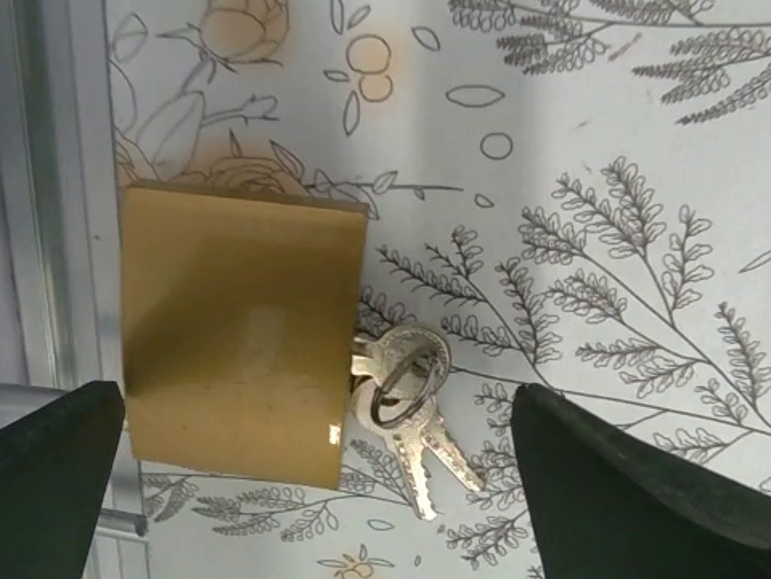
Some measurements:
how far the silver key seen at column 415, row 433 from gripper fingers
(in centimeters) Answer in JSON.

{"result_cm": 3.5}

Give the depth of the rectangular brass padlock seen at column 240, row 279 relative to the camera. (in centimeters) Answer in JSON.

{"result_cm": 14.4}

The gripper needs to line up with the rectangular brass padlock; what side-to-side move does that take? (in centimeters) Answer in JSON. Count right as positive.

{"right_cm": -1.6}

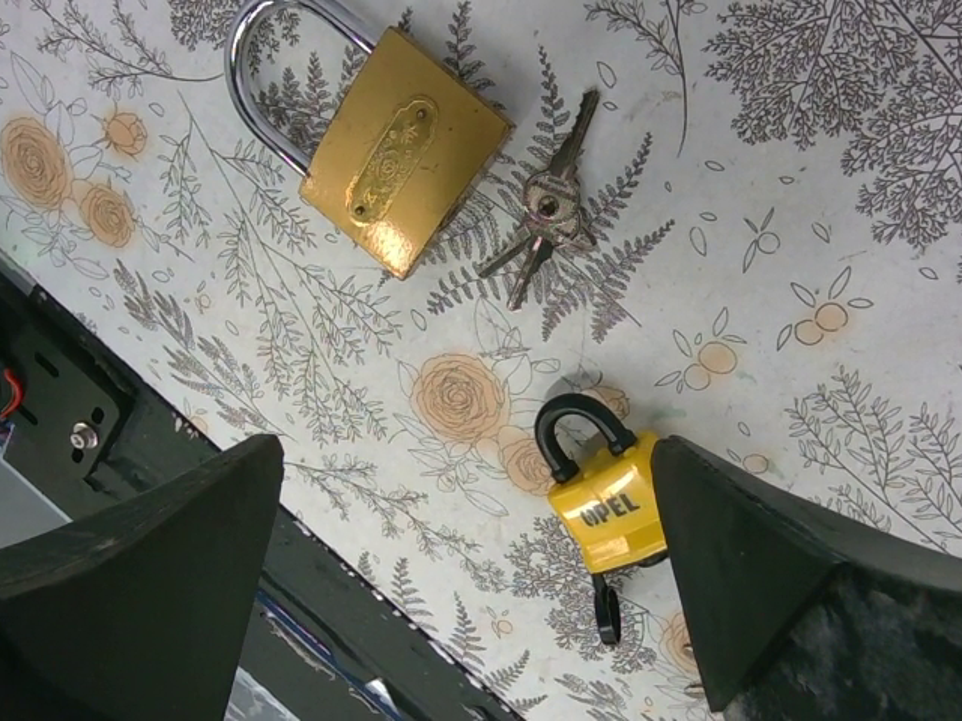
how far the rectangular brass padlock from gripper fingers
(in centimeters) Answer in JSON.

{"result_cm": 11.1}

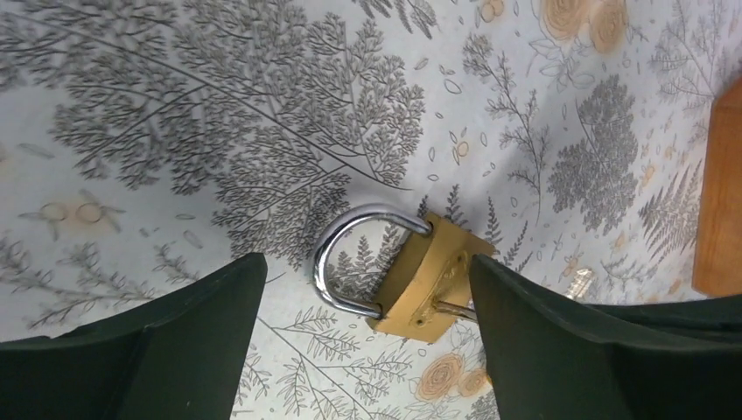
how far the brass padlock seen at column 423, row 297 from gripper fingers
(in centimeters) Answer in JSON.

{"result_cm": 5.6}

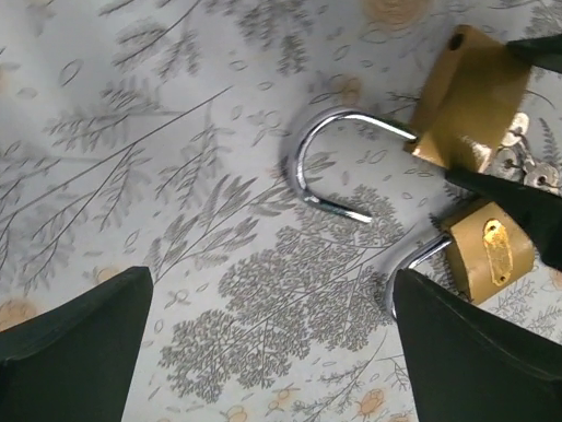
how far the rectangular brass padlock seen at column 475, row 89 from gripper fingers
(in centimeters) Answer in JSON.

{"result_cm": 15.3}

